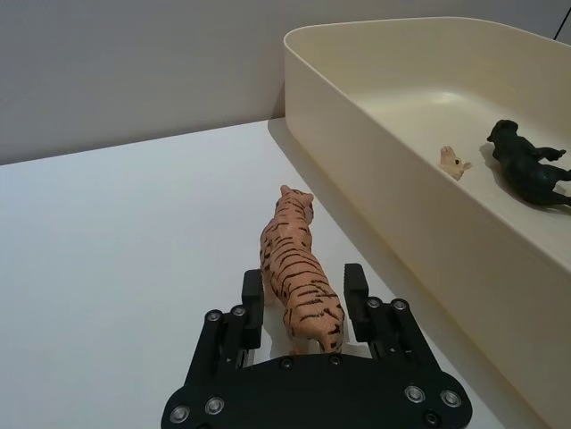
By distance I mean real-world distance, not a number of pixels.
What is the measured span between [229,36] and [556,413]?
29.4cm

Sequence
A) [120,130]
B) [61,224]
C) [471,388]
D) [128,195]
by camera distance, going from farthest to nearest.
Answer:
[120,130] → [128,195] → [61,224] → [471,388]

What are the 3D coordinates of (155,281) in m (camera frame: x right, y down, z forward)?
(-0.071, 0.036, 0.192)

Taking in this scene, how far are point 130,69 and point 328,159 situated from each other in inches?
6.14

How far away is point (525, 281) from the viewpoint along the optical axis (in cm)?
13.6

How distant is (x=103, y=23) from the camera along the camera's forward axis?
8.79 inches

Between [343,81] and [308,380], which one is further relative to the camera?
[343,81]

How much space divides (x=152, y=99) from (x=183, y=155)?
49 mm

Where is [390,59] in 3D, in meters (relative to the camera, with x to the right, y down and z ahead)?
(0.099, -0.146, 0.327)

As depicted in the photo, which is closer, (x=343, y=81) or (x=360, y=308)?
(x=360, y=308)

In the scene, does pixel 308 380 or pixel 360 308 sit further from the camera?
pixel 360 308

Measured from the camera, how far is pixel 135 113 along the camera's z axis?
0.887 feet

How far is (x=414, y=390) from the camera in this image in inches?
4.36

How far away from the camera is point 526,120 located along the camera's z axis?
13.72 inches

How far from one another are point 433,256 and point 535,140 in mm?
244

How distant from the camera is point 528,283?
135mm

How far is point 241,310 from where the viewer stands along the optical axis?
0.152 metres

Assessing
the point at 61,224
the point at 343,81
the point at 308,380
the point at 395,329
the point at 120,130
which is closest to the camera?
the point at 308,380

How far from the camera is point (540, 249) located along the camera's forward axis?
12.6 centimetres

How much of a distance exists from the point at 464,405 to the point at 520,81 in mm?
359

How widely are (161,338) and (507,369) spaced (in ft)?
0.544

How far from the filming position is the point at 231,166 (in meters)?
0.270

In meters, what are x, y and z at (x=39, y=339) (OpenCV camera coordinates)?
(-0.115, 0.058, 0.163)
